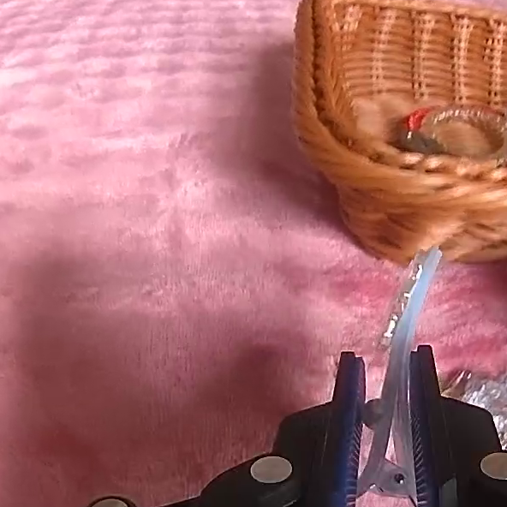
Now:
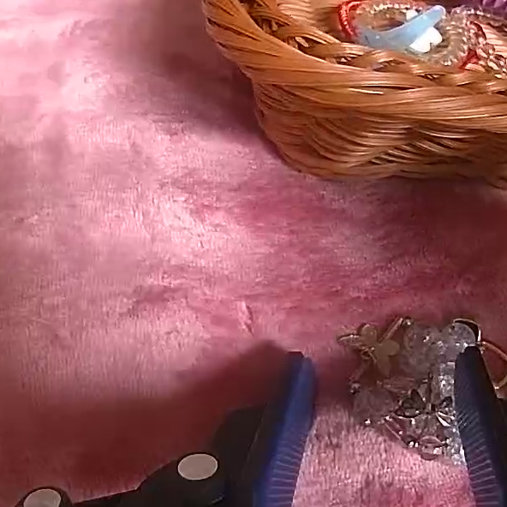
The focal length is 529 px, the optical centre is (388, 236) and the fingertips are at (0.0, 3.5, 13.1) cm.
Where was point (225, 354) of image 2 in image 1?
[315, 396]
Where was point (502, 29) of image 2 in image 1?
out of view
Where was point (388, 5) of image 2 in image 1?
[450, 113]
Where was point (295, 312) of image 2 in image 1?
[373, 366]
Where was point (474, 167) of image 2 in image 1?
out of view
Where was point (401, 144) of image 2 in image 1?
[459, 231]
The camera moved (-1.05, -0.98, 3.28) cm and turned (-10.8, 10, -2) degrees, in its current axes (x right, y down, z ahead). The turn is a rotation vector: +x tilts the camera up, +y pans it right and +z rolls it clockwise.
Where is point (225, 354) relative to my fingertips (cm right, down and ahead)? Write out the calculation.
In image 1: (315, 396)
Lens distortion: noticeable, but triangulation still works here
With the camera's turn undone = (315, 396) rotated by (10.8, -10, 2) degrees = (218, 292)
Shift in y = 292 - 354 = -62 px
Pixels from centre = 292 - 236 = 56 px
Depth = (focal length × move down - pixels from centre × move ahead) / shift = (529 × (-0.98) - 56 × 3.28) / (-62) = (-518.42 - 183.68) / (-62) = -702.1 / (-62) = 11.3 cm
Right of the camera ≈ -3.7 cm
Down from the camera ≈ 2.7 cm
Offset = (right, down, depth) - fingertips = (-3.7, 2.7, 11.3) - (0.0, 3.5, 13.1) = (-3.7, -0.8, -1.8) cm
If I closed now, would that point be between the fingertips? maybe
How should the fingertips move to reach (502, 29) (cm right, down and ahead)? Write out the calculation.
In image 1: out of view, so can't triangulate
Depth by eye ≈ 24.3 cm
Right of the camera ≈ 5.6 cm
Down from the camera ≈ -10.2 cm
Offset = (right, down, depth) - fingertips = (5.6, -10.2, 24.3) - (0.0, 3.5, 13.1) = (5.6, -13.7, 11.2) cm
If I closed now, would that point be between the fingertips? no
